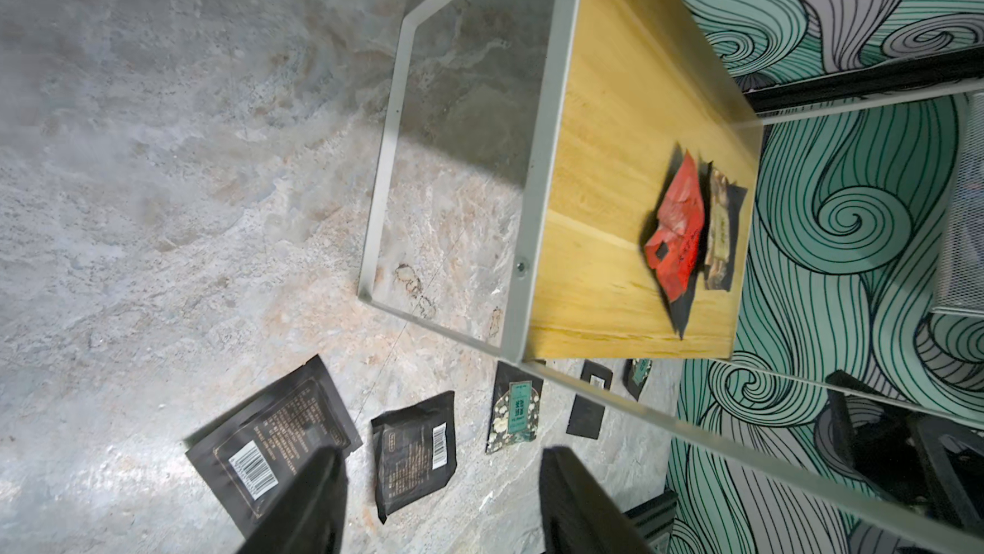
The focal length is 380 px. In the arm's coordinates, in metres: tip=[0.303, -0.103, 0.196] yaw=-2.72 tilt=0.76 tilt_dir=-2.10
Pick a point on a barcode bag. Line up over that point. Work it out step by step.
Barcode bag: pixel (414, 440)
Where the gripper would land: (264, 323)
Error right in the picture ≈ 0.115 m
Error up in the picture ≈ -0.111 m
Picture right, in the arm's axes = (cos(yaw), sin(yaw)) = (cos(-2.72), sin(-2.72)) = (-0.912, -0.409)
Picture up, in the arm's axes = (-sin(yaw), cos(yaw)) = (0.409, -0.912)
Move = error right * picture right + error up * picture up = 0.115 * (-0.912, -0.409) + (-0.111) * (0.409, -0.912) = (-0.150, 0.054) m
Target = tip + move = (0.303, -0.103) + (-0.150, 0.054) = (0.153, -0.049) m
Distance to move = sqrt((-0.150)^2 + 0.054^2) = 0.159 m
Lined up already (within 0.02 m)? 0.159 >= 0.02, so no
